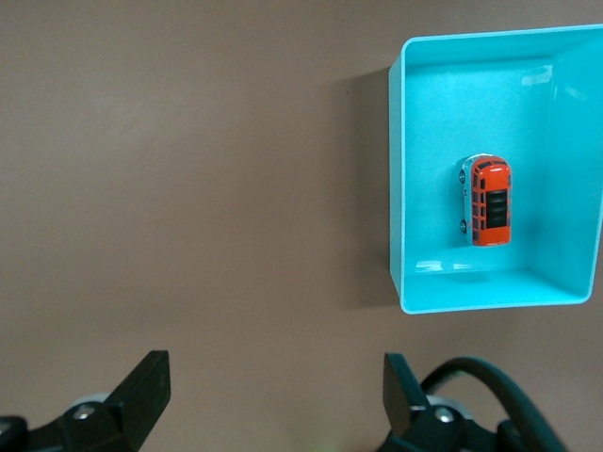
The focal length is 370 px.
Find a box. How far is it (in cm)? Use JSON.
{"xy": [443, 133], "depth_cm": 49.8}
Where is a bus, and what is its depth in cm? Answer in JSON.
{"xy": [492, 200], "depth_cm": 45.1}
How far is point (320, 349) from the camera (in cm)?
58.1
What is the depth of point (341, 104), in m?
0.49
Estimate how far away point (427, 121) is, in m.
0.49
